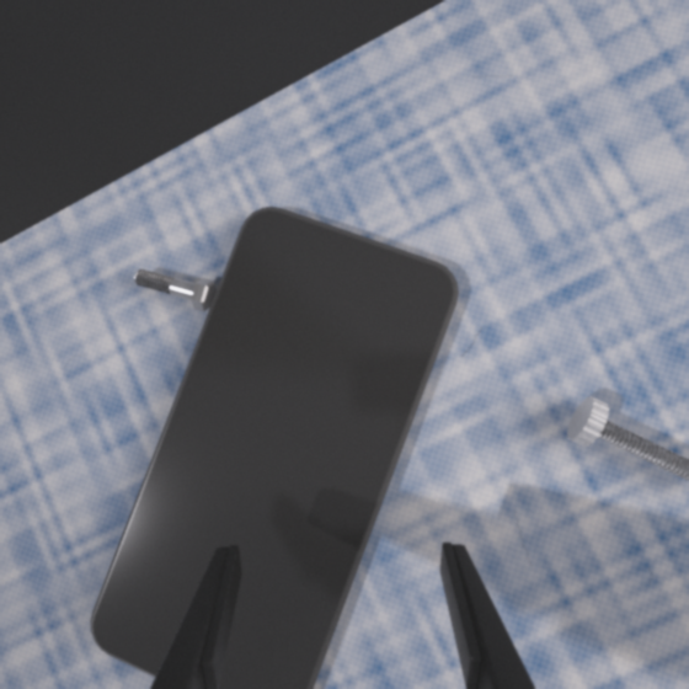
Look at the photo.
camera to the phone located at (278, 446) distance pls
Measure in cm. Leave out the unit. 16.2
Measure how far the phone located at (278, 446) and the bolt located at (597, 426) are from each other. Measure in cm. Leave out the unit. 9.4
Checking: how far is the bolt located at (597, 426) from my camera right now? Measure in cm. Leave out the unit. 14.6
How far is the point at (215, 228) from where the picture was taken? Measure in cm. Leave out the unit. 17.8
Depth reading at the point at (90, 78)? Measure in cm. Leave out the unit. 18.8
